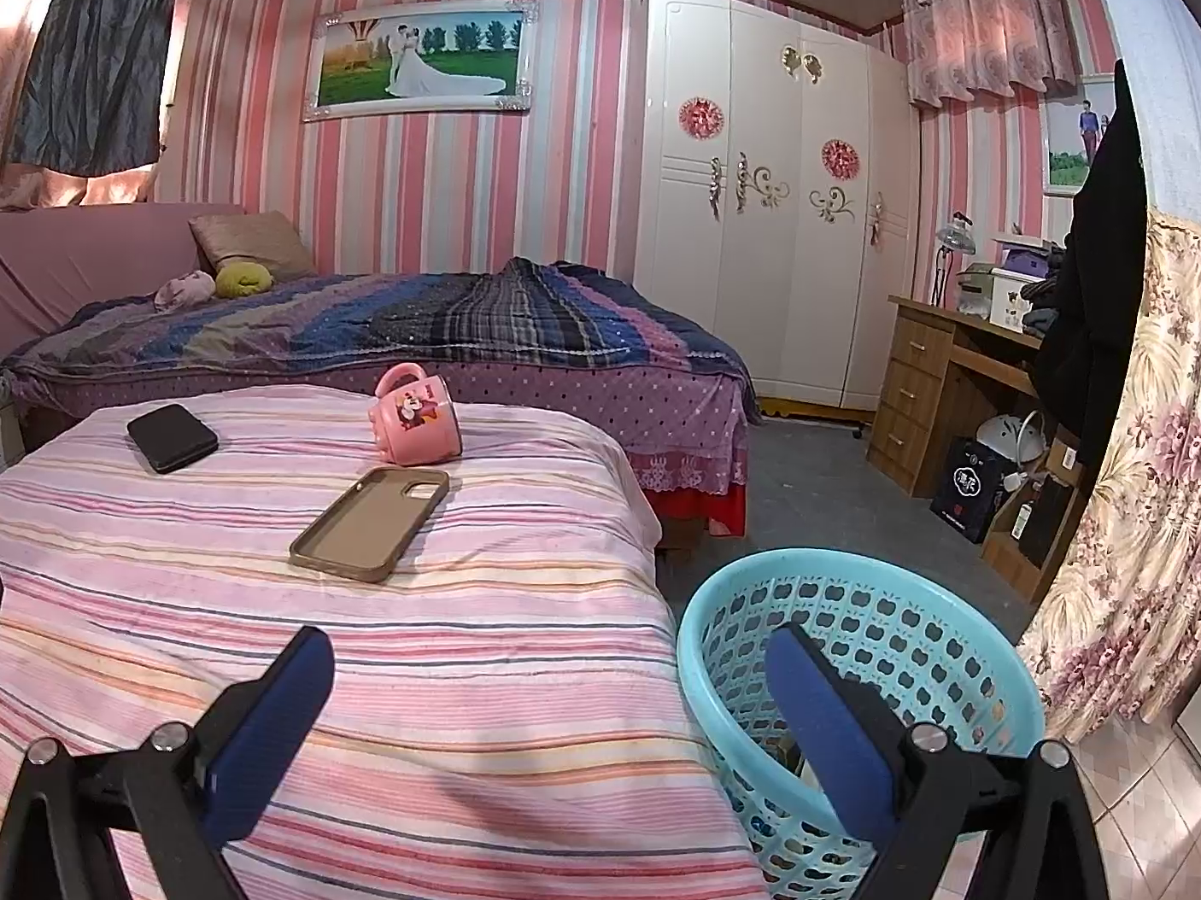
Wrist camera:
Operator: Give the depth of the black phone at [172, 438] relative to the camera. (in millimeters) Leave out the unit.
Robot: 473
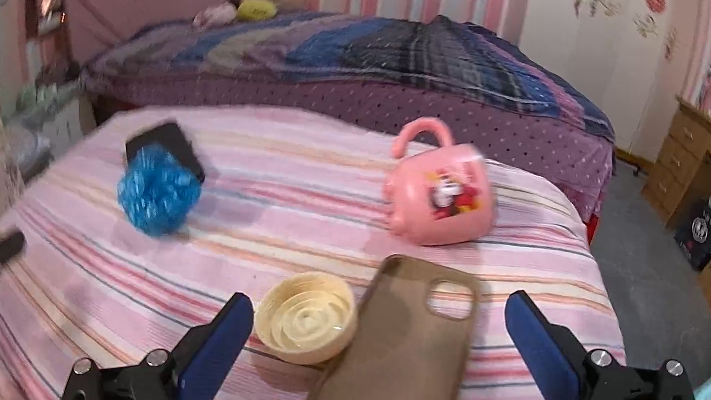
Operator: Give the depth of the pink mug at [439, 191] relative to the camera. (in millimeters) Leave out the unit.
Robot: 214
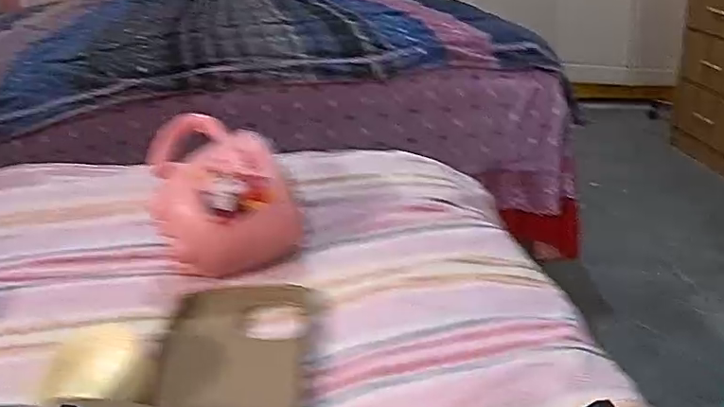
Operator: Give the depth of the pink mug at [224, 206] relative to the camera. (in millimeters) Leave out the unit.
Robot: 317
